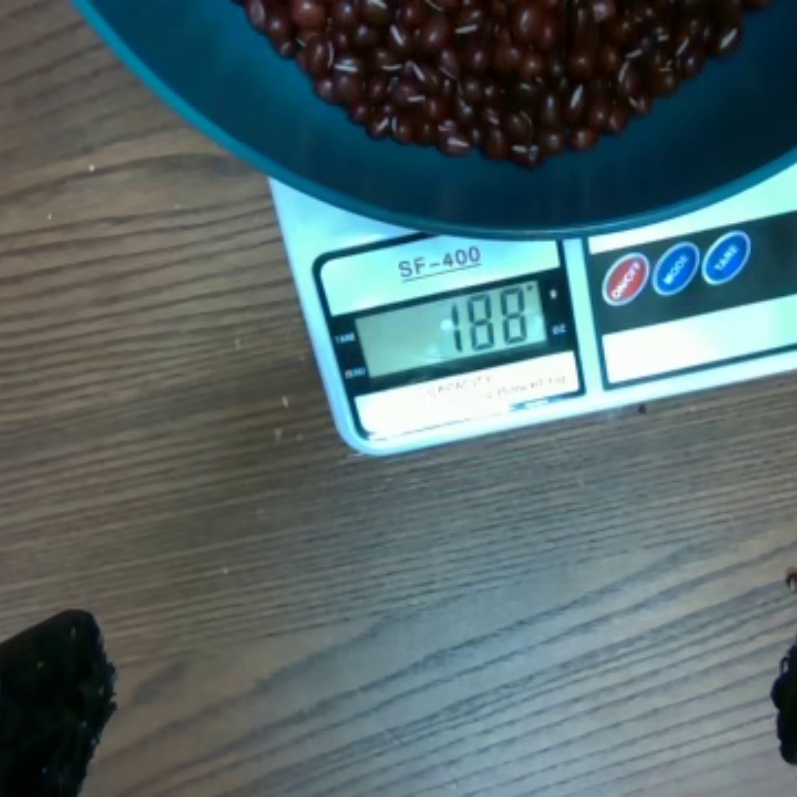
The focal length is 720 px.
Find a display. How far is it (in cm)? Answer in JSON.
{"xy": [485, 322], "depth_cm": 20.5}
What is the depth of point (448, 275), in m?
0.200
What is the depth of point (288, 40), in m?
0.158
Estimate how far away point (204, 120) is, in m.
0.112
